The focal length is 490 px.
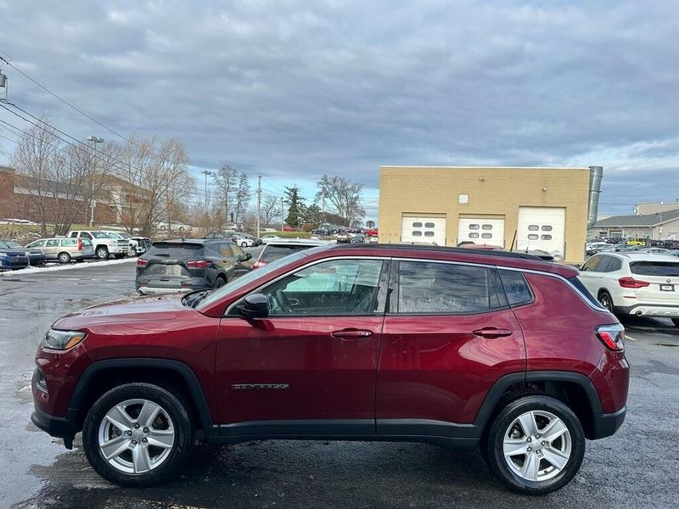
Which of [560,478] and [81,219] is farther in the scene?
[81,219]

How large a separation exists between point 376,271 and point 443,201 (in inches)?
885

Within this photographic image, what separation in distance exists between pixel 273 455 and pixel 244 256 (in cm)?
1044

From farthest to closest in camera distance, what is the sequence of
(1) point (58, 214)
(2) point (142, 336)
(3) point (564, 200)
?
(1) point (58, 214), (3) point (564, 200), (2) point (142, 336)

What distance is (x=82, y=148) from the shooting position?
122ft

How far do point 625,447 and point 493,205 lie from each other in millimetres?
21793

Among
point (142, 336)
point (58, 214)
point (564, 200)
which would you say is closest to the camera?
point (142, 336)

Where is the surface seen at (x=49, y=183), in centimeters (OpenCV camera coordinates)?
(-2143, -524, 3588)

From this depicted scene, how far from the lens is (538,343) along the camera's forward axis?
11.3 feet

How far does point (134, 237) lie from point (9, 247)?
540 inches

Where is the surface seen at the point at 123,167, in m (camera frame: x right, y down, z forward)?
(-18.85, -7.59, 42.34)

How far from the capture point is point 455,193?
82.5 ft

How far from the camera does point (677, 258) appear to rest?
10312 mm

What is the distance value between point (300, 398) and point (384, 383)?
60 cm

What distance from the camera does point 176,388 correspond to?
353 centimetres

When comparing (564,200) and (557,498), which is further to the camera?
(564,200)

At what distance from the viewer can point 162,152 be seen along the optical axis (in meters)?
45.1

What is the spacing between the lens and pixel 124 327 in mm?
3430

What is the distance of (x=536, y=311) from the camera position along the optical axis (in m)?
3.55

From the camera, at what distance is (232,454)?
13.2 feet

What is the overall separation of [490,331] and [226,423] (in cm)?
198

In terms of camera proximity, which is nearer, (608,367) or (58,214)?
(608,367)

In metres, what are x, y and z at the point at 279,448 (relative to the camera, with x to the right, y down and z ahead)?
(-0.51, 1.66, 4.16)
